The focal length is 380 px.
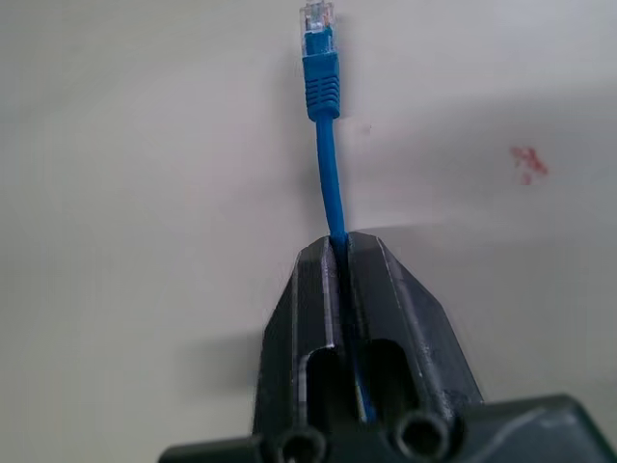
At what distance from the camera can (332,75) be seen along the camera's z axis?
100mm

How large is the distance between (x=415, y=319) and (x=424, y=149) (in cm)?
5.8

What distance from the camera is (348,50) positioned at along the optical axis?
0.375ft

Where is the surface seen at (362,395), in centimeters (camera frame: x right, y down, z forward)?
(1.0, 2.9, 6.7)

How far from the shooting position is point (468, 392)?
2.38 inches

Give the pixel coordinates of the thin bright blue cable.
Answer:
(330,183)

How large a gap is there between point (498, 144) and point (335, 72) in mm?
48

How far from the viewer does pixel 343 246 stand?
0.290ft

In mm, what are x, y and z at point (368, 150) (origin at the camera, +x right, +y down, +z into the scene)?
(19, -23, 109)

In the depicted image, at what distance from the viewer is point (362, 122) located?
0.362 ft

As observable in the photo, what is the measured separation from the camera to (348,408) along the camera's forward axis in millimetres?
63

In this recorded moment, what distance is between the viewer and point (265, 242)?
112 mm

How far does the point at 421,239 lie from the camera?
101mm

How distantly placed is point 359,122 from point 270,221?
0.039 metres

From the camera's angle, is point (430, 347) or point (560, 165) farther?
point (560, 165)

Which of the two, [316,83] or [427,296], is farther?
[316,83]

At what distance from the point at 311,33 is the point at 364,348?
0.083m
